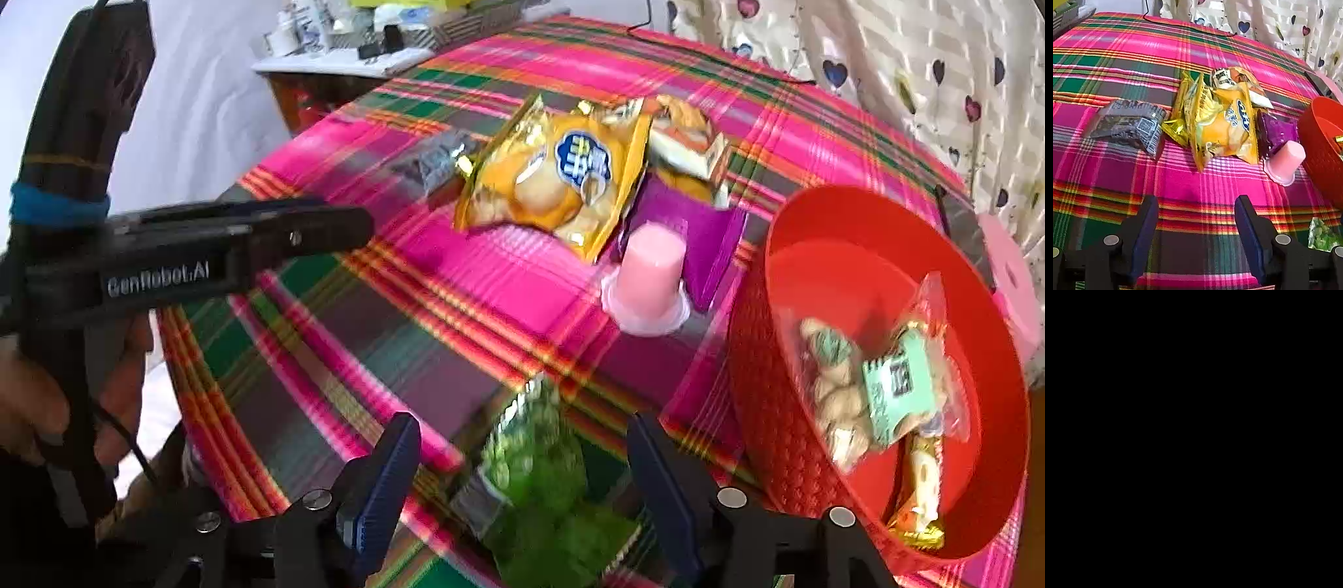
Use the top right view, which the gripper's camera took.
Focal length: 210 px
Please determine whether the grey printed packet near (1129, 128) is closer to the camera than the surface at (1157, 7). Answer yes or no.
yes
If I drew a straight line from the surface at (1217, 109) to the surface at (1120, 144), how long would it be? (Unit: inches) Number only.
4.2
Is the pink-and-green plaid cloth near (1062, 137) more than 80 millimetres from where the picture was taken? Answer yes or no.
yes
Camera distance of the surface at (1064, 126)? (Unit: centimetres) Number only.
19.4
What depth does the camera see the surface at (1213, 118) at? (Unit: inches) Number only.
7.9
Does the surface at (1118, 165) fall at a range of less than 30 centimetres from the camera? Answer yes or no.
yes
